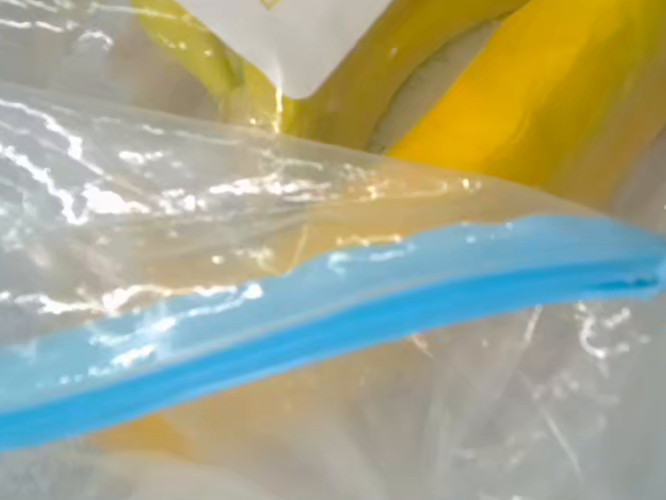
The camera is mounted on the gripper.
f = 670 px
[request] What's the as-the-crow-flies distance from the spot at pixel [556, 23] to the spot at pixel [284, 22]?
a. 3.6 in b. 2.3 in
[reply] b
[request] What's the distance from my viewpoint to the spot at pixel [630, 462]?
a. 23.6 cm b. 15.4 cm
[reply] b
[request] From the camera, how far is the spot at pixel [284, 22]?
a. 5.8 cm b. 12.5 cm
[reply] b
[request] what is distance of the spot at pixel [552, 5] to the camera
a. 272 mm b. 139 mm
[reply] b
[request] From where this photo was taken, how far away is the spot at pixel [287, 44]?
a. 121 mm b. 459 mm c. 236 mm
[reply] a
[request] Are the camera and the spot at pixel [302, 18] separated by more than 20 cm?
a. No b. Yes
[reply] a
